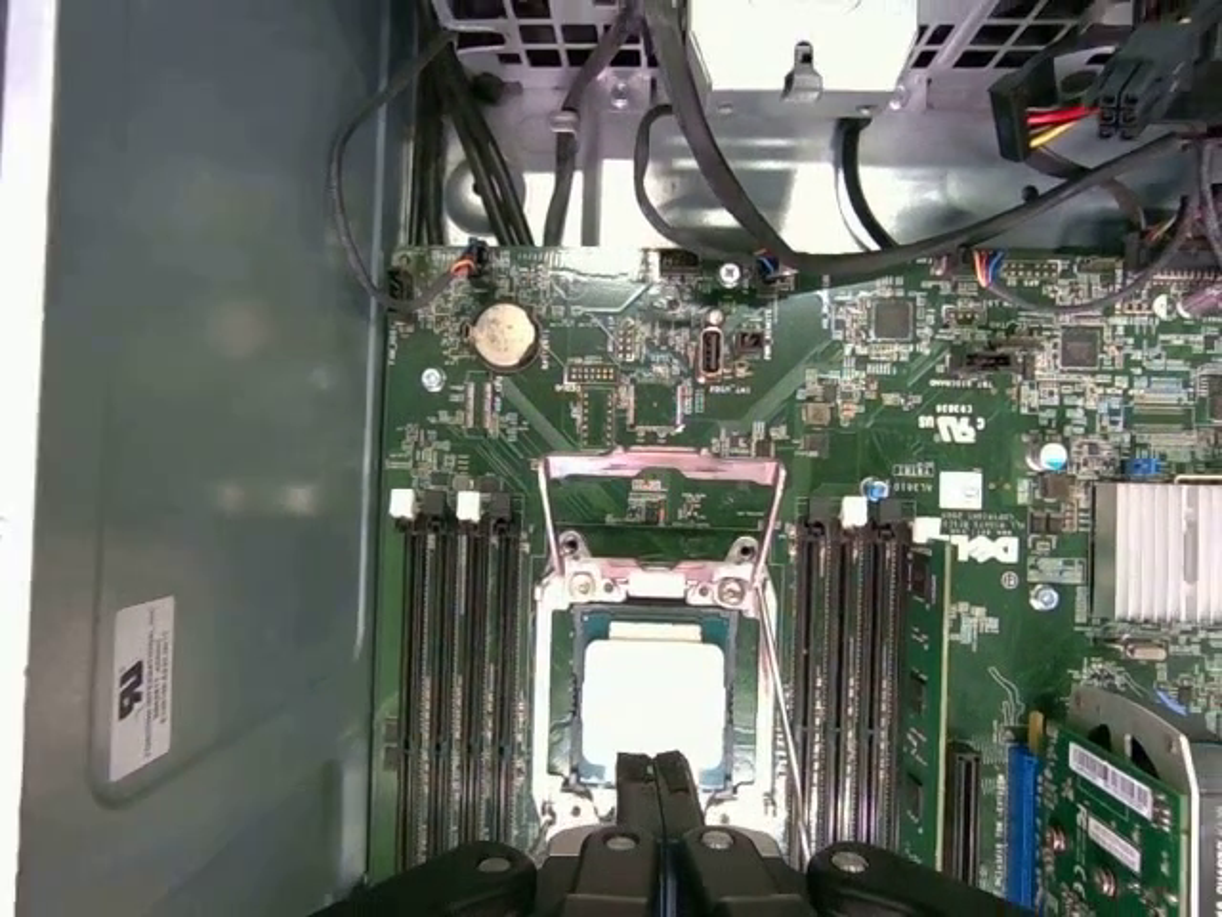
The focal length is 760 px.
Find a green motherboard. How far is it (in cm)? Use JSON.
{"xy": [875, 457], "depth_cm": 23.8}
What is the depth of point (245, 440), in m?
0.170
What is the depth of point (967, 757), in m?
0.224
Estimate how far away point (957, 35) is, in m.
0.227
